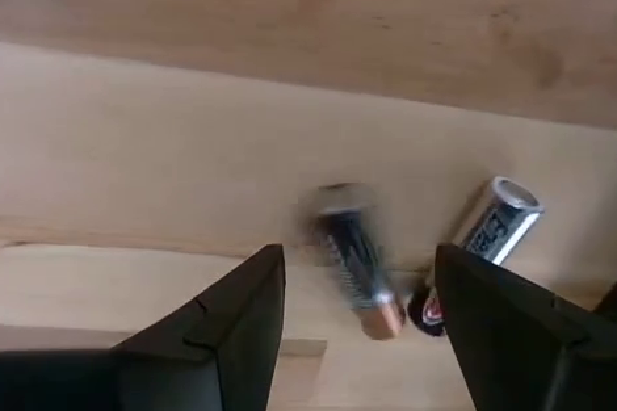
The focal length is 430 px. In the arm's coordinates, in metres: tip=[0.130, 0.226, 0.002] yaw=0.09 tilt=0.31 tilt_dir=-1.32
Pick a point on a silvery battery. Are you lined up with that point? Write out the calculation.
Silvery battery: pixel (507, 212)
Where the gripper would land: (365, 239)
Offset right in the image ≈ 0.034 m
Offset up in the image ≈ 0.011 m
Image right, in the arm's axes = (cos(yaw), sin(yaw)) = (cos(0.09), sin(0.09)) = (0.996, 0.090)
Image up, in the arm's axes = (-sin(yaw), cos(yaw)) = (-0.090, 0.996)
Move = offset right · image right + offset up · image up = 0.034 · (0.996, 0.090) + 0.011 · (-0.090, 0.996) = (0.033, 0.014) m
New position = tip + move = (0.130, 0.226) + (0.033, 0.014) = (0.163, 0.240) m
Distance to move = √(0.033² + 0.014²) = 0.036 m
Lined up (within 0.02 m)? 0.036 ≥ 0.02, so no
